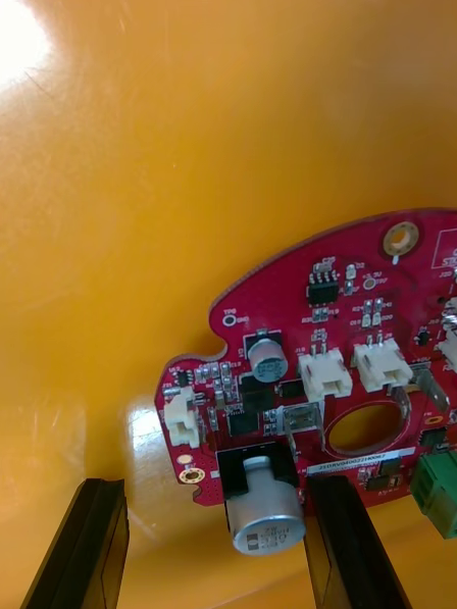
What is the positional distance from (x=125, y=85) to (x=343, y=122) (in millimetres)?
38

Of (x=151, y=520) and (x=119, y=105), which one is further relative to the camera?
(x=151, y=520)

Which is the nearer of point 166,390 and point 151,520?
point 166,390

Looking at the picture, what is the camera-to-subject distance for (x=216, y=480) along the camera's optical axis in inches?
3.78

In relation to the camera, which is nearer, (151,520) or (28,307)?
(28,307)

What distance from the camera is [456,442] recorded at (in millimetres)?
102

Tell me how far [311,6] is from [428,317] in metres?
0.057

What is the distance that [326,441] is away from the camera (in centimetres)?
9.4

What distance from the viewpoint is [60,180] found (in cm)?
6.9

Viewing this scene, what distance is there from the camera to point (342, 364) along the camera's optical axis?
7.5 centimetres

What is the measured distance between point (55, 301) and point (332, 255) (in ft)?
0.175

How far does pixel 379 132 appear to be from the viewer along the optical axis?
7.2 cm

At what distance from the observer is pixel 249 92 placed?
6.7 centimetres

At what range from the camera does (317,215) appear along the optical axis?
0.078 meters

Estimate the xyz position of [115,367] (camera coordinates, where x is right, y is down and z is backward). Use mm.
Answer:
(-25, 14, -87)

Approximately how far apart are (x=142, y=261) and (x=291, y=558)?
105mm

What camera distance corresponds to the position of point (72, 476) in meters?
0.099

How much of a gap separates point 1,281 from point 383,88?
0.257ft

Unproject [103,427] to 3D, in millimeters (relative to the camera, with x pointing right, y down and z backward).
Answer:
(-29, 29, -94)

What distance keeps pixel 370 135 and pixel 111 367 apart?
69mm

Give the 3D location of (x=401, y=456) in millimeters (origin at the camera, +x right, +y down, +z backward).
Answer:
(44, 39, -103)
